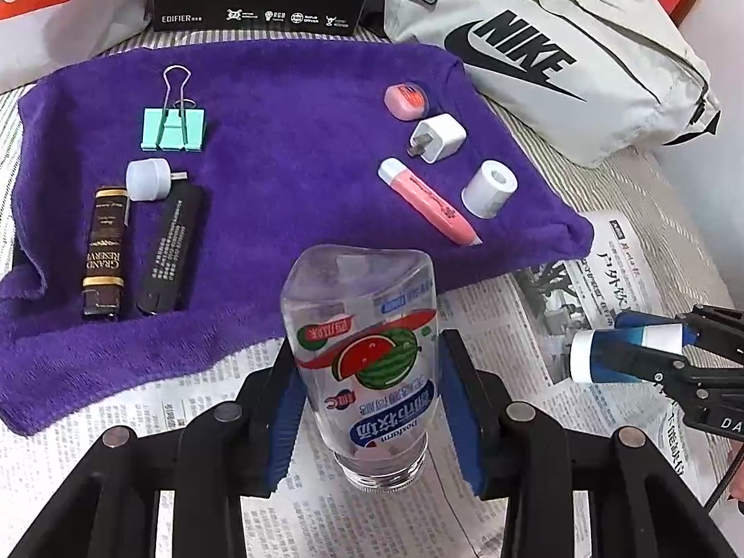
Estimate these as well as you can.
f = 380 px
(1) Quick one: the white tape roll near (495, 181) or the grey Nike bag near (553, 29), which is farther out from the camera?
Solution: The grey Nike bag, by depth.
